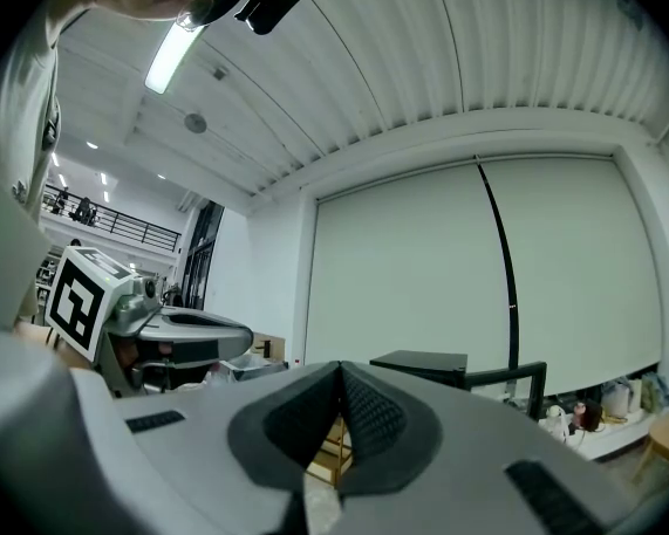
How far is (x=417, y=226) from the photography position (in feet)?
4.712

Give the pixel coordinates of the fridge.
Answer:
(421, 362)

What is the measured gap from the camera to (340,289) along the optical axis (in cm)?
167.4

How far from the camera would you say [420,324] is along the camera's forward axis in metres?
1.234

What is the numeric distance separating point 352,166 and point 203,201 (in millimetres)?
6777

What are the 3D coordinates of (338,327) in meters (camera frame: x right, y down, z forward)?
(0.031, 0.554, 1.586)

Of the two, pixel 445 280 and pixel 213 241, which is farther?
pixel 213 241

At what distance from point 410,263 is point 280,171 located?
1970 millimetres

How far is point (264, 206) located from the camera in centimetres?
251.4

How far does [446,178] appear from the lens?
1383 mm

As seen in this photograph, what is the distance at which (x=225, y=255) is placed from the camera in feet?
9.330

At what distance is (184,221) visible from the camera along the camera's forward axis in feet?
20.381

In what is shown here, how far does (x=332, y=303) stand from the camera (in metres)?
1.681

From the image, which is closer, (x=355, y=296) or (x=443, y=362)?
(x=443, y=362)

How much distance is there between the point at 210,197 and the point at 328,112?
1.934m

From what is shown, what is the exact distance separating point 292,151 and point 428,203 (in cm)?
157.5

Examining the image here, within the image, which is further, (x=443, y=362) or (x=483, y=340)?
(x=483, y=340)

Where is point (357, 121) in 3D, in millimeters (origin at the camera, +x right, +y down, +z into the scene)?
(214, -1411, 1427)
